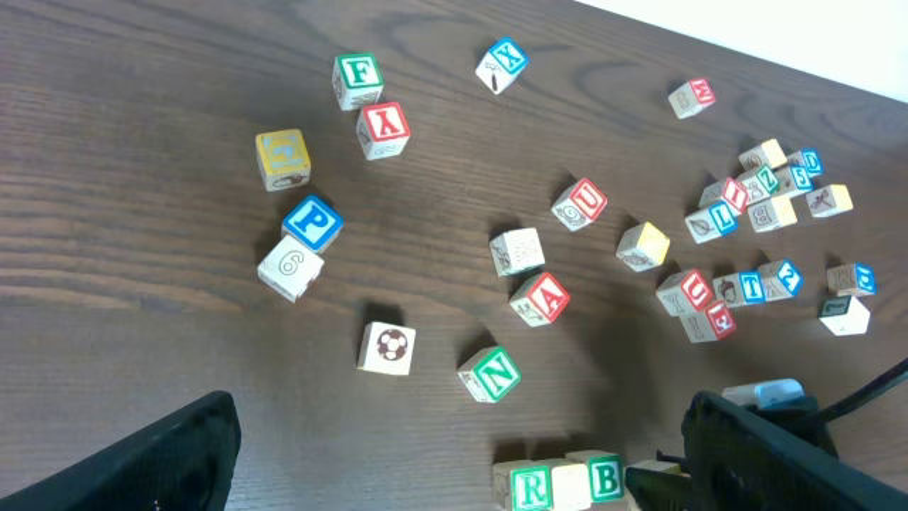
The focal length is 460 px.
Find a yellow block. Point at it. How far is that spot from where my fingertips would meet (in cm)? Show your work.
Where the fingertips would meet: at (453, 419), depth ~ 9.5 cm
Yellow block: at (281, 151), depth ~ 31.1 cm
Forward = object depth - fingertip depth = 31.1 - 9.5 = 21.6 cm
Right of the fingertips ~ -11.8 cm
Down from the fingertips ~ -10.5 cm
Distance = sqrt(forward**2 + right**2 + down**2) = sqrt(21.6**2 + (-11.8)**2 + (-10.5)**2) = 26.8 cm
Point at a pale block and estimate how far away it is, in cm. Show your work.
Location: (386, 349)
Edge pixels: (362, 344), (412, 353)
Size in pixels = sqrt((412 - 362)**2 + (353 - 344)**2) = 51 px
Physical size ~ 3.4 cm
Distance from the camera = focal length * physical size / size in pixels = 460 * 3.4 / 51 = 30.7 cm
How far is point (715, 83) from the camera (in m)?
0.56
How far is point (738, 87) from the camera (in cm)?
57.4
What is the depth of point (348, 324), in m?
0.33
